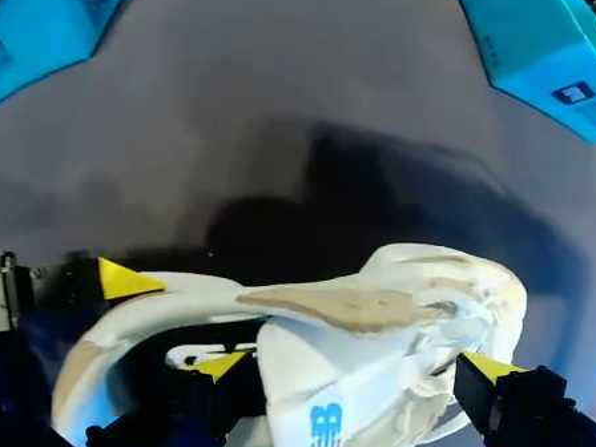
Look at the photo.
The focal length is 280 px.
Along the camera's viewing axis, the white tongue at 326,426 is 7cm out.
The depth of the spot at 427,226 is 21cm.
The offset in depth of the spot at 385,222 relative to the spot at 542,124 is -6cm.
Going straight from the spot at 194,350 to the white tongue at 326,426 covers 8cm.
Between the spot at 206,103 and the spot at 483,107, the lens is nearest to the spot at 206,103.
